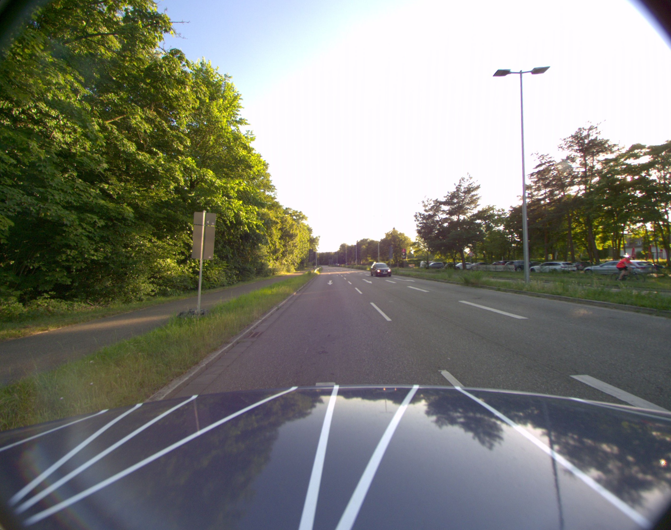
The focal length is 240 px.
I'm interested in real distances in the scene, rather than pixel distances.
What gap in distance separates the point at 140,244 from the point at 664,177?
47367 millimetres

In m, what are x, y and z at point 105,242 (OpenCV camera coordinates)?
(-8.00, -0.85, 8.14)

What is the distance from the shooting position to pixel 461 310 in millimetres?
7700

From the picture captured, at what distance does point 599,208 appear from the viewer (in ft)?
109

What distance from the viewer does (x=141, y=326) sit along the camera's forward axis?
626cm

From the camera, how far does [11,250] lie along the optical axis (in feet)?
22.4

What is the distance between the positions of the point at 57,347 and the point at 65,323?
2.18m

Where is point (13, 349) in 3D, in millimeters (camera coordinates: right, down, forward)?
(-6303, 1598, 4597)

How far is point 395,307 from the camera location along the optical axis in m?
8.88

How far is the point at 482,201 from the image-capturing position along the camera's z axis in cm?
3864

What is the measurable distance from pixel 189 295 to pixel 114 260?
4.54 meters

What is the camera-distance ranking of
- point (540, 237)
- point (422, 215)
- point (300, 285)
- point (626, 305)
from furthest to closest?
1. point (540, 237)
2. point (422, 215)
3. point (300, 285)
4. point (626, 305)

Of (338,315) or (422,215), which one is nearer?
(338,315)

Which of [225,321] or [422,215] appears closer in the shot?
[225,321]

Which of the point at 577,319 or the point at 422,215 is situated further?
the point at 422,215

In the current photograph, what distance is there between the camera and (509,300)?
934 cm

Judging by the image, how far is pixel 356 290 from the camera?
14477 mm

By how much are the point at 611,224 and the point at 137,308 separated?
46.3 metres

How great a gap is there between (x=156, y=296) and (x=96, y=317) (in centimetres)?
369

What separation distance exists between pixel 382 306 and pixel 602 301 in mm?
6806

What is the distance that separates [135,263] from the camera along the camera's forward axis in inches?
357

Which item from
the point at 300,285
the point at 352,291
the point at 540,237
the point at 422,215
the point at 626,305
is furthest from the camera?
the point at 540,237

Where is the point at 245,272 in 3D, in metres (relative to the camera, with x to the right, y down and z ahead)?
(-7.87, 0.40, 20.21)
